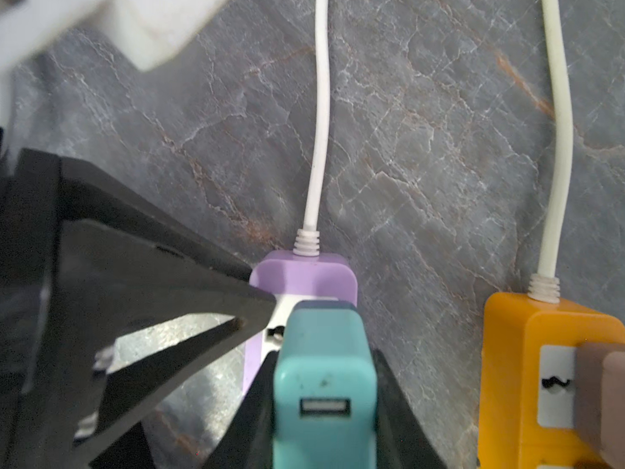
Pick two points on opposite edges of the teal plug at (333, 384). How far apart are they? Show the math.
Actual size ≈ 2.6 cm
Edge pixels: (273, 384), (377, 385)
Size in pixels = √((377 - 273)² + (385 - 384)²) = 104 px
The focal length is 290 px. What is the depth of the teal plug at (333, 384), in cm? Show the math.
Distance from the camera = focal length · actual size / size in pixels = 290 · 2.6 / 104 = 7.2 cm
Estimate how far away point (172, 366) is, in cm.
10.0
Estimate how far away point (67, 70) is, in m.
0.161
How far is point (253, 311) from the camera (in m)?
0.114
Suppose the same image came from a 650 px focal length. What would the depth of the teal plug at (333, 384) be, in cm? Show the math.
Distance from the camera = focal length · actual size / size in pixels = 650 · 2.6 / 104 = 16.2 cm
